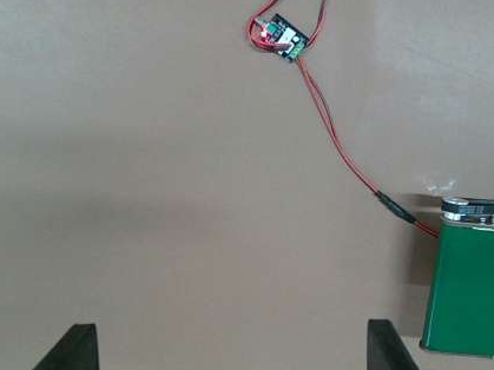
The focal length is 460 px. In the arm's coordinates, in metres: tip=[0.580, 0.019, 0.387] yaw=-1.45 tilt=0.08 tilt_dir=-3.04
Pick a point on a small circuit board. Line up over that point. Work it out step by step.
Small circuit board: at (280, 30)
Going straight down, the gripper lands at: (256, 157)
Offset right in the image ≈ 0.029 m
Offset up in the image ≈ 0.149 m
Image right, in the arm's axes = (cos(yaw), sin(yaw)) = (cos(-1.45), sin(-1.45)) = (0.121, -0.993)
Image up, in the arm's axes = (-sin(yaw), cos(yaw)) = (0.993, 0.121)
Move = offset right × image right + offset up × image up = 0.029 × (0.121, -0.993) + 0.149 × (0.993, 0.121) = (0.151, -0.011) m
New position = tip + move = (0.580, 0.019) + (0.151, -0.011) = (0.731, 0.008) m
Length of the move = √(0.151² + (-0.011)²) = 0.151 m
Lined up already (within 0.02 m)? 0.151 ≥ 0.02, so no
